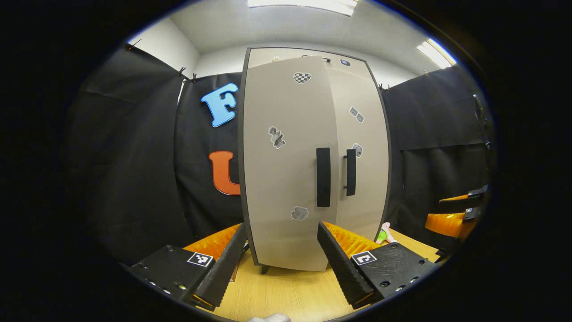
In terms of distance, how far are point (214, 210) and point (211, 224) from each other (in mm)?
148

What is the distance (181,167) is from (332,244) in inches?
42.04

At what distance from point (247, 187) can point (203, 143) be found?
2.415ft

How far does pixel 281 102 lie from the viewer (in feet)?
1.069

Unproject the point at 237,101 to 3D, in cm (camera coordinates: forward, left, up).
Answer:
(94.7, 35.6, 52.0)

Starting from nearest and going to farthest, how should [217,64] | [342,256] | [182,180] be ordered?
[342,256]
[182,180]
[217,64]

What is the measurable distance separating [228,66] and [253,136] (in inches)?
61.24

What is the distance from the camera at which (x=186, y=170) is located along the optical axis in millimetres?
842

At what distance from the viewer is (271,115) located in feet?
1.110

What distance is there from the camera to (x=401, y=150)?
35.57 inches

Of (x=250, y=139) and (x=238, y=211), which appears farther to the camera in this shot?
(x=238, y=211)

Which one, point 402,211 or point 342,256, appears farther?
point 402,211

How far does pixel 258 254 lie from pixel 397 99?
158.9cm

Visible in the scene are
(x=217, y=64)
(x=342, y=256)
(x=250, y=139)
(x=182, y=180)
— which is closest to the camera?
(x=342, y=256)

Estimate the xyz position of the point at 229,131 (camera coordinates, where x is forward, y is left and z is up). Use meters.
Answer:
(0.941, 0.390, 0.249)

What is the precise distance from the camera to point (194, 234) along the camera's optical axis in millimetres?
851

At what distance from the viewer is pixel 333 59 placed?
16.27 inches

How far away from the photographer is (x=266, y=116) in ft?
1.129

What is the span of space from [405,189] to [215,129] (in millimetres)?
1582

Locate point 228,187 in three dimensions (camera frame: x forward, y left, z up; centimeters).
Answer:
(92.0, 38.8, -19.2)

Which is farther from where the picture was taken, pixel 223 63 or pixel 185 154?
pixel 223 63

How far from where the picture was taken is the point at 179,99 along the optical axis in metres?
0.812

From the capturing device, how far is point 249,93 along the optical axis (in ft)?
1.197
